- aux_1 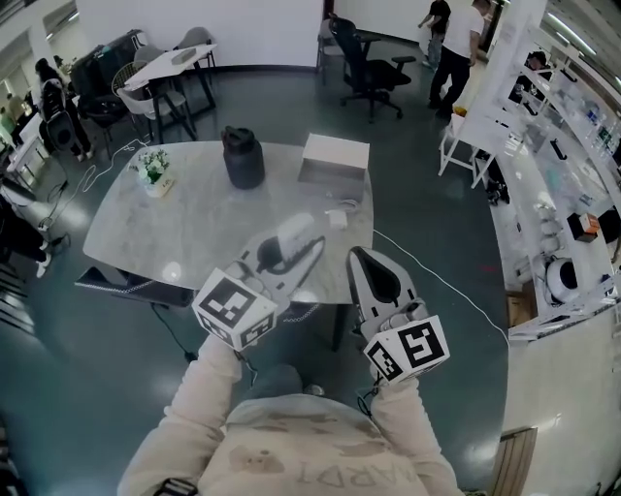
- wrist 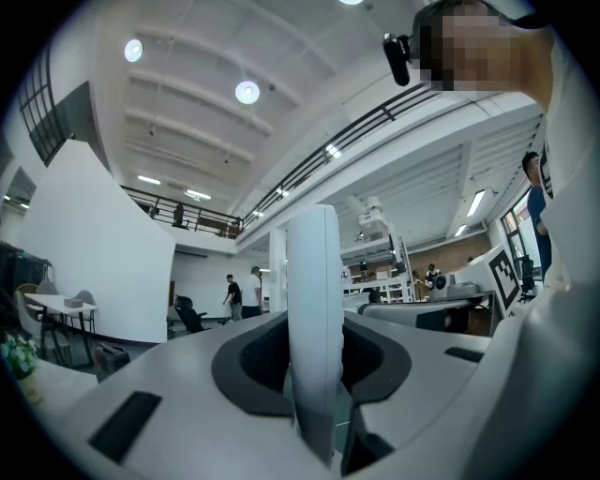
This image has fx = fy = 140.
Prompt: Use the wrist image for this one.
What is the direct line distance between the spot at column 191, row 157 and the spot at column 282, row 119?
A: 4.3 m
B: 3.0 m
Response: A

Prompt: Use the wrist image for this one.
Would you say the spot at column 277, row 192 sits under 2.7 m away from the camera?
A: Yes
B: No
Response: B

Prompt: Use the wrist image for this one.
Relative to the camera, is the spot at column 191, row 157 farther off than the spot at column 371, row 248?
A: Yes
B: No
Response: A

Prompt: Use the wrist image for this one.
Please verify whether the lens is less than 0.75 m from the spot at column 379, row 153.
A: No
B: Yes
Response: A

